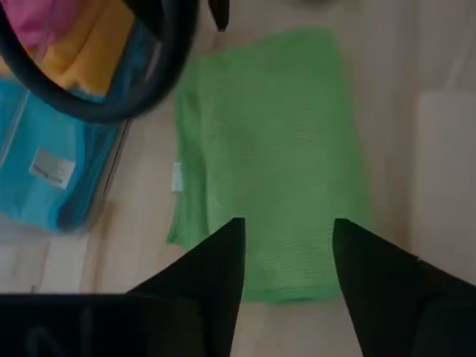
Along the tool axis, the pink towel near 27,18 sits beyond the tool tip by five inches.
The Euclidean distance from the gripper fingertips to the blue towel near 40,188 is nine inches.
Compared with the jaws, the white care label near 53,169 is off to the left.
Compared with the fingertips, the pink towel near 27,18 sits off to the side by six inches to the left.
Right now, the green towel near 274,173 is three inches from the gripper tips.
